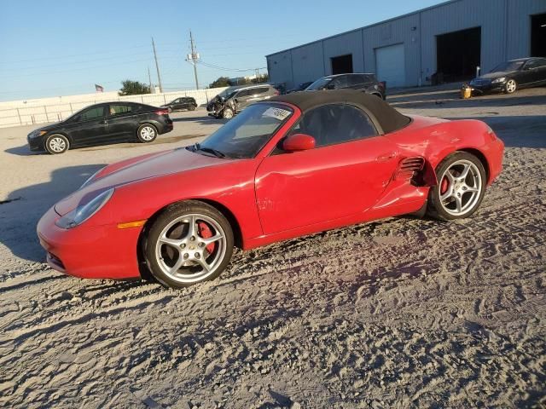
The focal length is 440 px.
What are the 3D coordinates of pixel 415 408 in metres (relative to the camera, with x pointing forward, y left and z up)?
(2.06, -0.66, -0.95)

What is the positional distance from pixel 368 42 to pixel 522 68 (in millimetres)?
24111

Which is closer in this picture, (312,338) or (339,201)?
(312,338)

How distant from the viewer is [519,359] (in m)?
2.34

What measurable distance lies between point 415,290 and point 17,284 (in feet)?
10.5

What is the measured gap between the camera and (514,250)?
3.65 metres

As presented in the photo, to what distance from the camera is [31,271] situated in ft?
13.0

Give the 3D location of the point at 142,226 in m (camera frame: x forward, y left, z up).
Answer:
(3.27, 0.97, -0.16)

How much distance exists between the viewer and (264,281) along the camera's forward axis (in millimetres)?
3473

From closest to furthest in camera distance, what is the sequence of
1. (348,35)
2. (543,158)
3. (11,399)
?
(11,399) → (543,158) → (348,35)

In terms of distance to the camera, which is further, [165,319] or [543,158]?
[543,158]

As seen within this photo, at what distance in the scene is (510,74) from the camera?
64.1ft

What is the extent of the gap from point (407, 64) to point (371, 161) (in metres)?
37.9

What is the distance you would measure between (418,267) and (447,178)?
1.26 m

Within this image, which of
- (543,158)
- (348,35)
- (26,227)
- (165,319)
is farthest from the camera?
(348,35)

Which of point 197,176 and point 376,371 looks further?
point 197,176

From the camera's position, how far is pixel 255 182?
3.49 m

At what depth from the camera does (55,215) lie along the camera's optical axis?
3.67 metres

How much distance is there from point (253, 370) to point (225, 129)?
2678 millimetres

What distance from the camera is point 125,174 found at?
3900 millimetres

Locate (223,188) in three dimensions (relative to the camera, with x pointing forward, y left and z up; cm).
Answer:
(341, 38, 12)

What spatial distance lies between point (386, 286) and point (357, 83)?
18.4 m

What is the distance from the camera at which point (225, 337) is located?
108 inches
